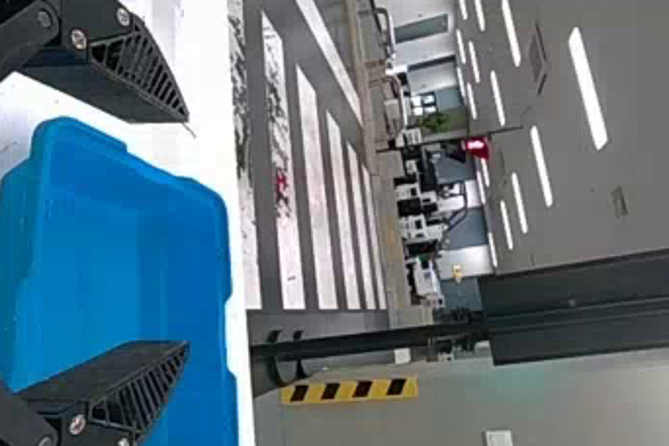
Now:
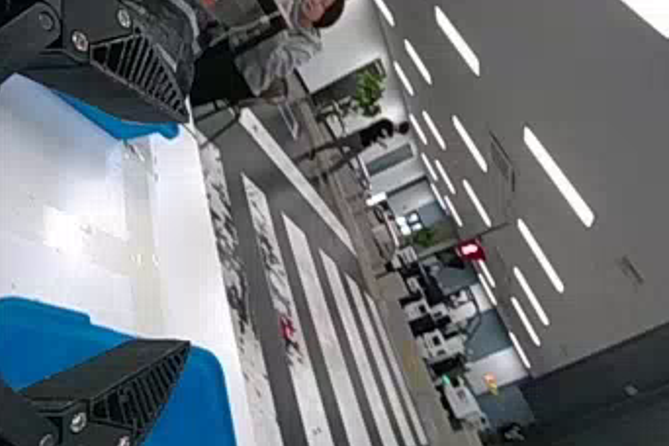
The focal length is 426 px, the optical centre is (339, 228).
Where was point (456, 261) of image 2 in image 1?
[459, 153]
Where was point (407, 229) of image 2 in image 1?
[420, 110]
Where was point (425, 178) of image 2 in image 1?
[453, 59]
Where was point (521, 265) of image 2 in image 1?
[520, 171]
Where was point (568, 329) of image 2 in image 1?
[543, 241]
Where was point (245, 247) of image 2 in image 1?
[253, 93]
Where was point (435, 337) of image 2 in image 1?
[418, 221]
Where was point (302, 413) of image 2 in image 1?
[281, 261]
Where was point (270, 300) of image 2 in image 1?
[270, 152]
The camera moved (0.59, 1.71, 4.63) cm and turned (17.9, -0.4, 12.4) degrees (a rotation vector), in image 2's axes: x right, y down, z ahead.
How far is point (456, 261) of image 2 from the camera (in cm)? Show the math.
Match in image 1: (459, 153)
Lens distortion: small
With the camera's turn undone = (459, 153) rotated by (-17.9, 0.4, -12.4) degrees = (456, 262)
Disparity in y = 262 - 261 = 1 px, too small to triangulate
Estimated depth ≈ 698.7 cm
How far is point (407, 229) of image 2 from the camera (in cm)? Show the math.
Match in image 1: (420, 110)
Lens distortion: small
With the camera's turn undone = (420, 110) rotated by (-17.9, 0.4, -12.4) degrees = (408, 231)
Disparity in y = 231 - 229 = 2 px, too small to triangulate
Estimated depth ≈ 921.9 cm
